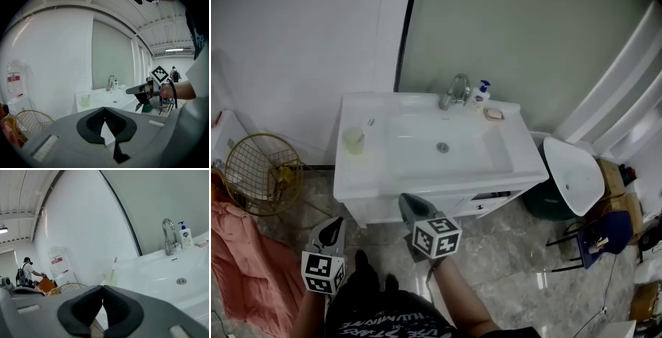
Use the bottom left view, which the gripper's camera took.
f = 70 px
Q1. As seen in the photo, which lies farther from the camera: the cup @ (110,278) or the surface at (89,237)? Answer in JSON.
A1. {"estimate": "surface at (89,237)"}

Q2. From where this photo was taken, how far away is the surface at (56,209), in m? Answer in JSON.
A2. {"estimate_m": 1.033}

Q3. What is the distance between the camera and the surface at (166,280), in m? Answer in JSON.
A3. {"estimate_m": 0.368}

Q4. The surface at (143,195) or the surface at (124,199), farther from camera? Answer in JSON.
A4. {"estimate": "surface at (124,199)"}

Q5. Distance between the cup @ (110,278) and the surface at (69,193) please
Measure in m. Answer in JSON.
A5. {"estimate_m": 1.250}

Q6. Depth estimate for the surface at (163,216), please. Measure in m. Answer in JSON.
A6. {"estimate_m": 0.504}

